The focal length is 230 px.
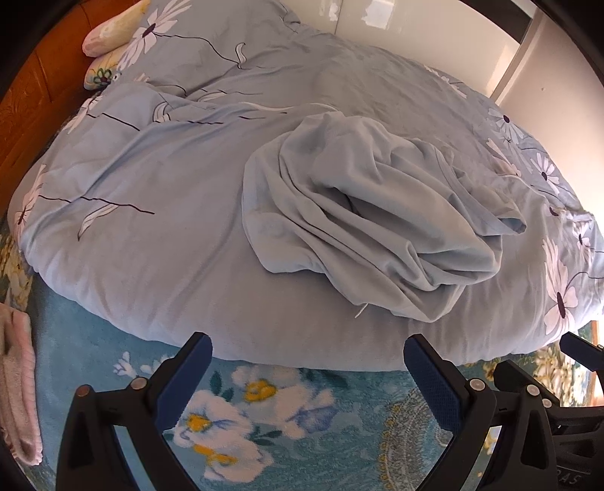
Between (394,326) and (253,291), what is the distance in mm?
125

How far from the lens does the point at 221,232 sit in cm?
19.3

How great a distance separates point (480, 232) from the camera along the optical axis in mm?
193

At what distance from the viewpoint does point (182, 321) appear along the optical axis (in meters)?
0.166

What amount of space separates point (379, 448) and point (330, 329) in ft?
0.412

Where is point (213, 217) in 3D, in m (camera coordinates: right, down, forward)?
(-0.083, -0.042, 0.199)

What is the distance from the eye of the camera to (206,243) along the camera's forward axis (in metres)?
0.188

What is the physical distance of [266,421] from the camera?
16.2cm

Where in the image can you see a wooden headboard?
[26, 110]

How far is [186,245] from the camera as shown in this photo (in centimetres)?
18.7

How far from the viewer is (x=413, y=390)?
6.92 inches

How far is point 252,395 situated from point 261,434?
0.123 ft

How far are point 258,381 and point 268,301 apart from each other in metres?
0.071

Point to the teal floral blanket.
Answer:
(233, 419)

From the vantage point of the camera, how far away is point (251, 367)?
0.183m

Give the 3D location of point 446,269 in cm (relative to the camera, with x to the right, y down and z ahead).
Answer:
(12.4, 0.6, 17.8)

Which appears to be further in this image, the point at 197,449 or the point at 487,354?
the point at 487,354
